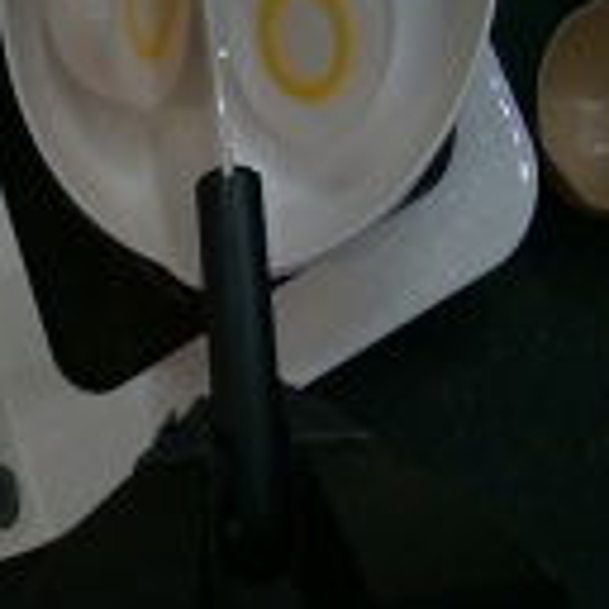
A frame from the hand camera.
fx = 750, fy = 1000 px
please estimate depth for pixel column 45, row 397

7.2 inches.

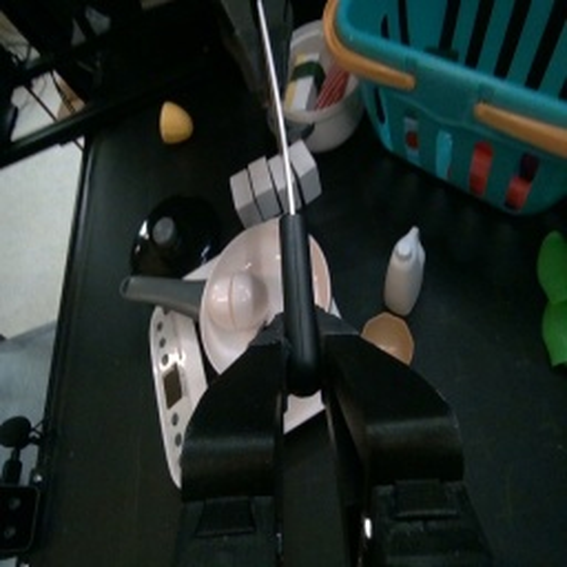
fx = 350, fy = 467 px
please estimate depth for pixel column 178, row 253

15.6 inches.

